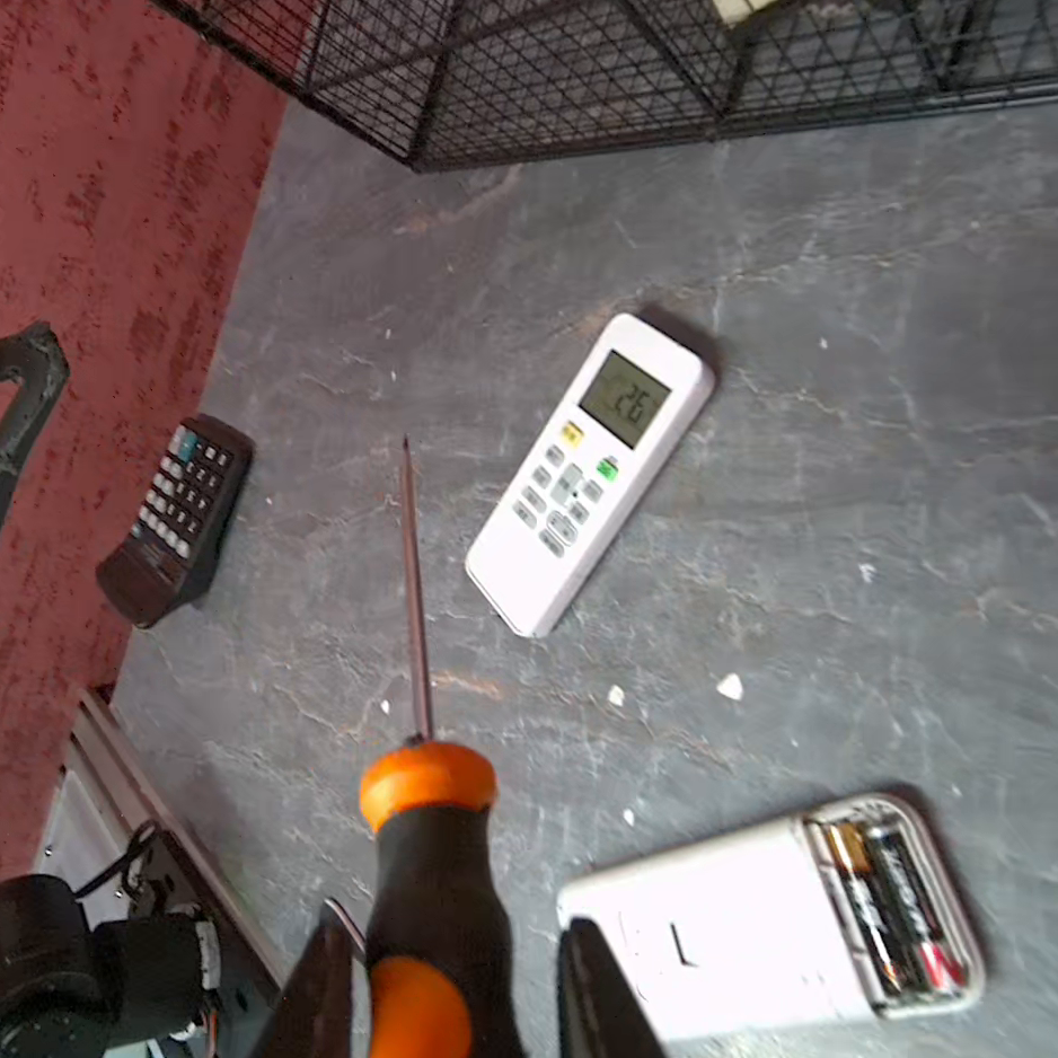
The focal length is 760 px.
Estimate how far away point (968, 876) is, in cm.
21.9
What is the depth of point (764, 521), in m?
0.279
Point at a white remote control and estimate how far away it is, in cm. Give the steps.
Location: (632, 402)
Edge pixels: (496, 610), (671, 339)
Span in the image = √((671 - 496)² + (610 - 339)²) = 323 px
Physical span ≈ 13.0 cm
Distance from the camera = focal length × physical span / span in the image = 760 × 13.0 / 323 = 30.6 cm
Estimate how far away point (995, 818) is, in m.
0.217
